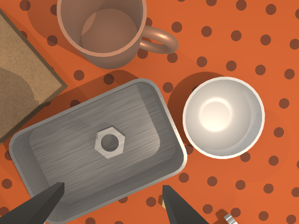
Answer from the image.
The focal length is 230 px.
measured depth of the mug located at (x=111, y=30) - 10 inches.
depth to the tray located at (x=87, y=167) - 11 inches.
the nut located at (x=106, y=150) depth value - 10 inches.
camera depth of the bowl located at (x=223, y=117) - 11 inches.
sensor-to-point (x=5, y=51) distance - 9 inches.
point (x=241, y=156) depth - 12 inches.
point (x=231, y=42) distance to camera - 11 inches.
